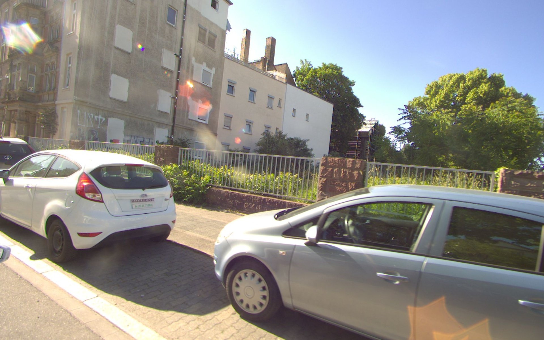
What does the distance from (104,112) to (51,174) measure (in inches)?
767

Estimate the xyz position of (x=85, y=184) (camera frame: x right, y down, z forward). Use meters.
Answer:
(-2.44, 0.09, 3.65)

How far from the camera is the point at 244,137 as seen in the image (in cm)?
3301

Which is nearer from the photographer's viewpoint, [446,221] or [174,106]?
[446,221]

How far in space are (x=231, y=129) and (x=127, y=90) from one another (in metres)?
11.9

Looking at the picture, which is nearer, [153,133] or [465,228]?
[465,228]

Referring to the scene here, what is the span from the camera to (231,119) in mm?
31551

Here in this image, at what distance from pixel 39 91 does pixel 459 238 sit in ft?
99.4

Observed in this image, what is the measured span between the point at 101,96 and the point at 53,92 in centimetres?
471

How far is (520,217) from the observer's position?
6.44 feet

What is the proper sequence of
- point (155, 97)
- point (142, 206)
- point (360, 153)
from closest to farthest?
point (142, 206) < point (155, 97) < point (360, 153)

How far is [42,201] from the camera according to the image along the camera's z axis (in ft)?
12.9

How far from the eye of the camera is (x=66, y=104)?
19348mm

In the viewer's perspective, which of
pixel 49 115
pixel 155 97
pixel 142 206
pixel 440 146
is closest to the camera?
pixel 142 206

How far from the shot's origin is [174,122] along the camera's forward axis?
2559cm

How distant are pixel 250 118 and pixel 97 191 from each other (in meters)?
30.4

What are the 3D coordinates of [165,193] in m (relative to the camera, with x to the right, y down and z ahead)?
(-1.69, 0.24, 4.39)

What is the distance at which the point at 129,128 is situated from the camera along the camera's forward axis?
2239 cm

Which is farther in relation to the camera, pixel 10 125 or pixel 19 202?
pixel 10 125

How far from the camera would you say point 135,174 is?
4.57 metres

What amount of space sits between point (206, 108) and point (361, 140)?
118 feet

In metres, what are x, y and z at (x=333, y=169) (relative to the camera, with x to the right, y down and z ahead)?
(1.47, -0.19, 6.79)

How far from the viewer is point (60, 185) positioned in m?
3.79
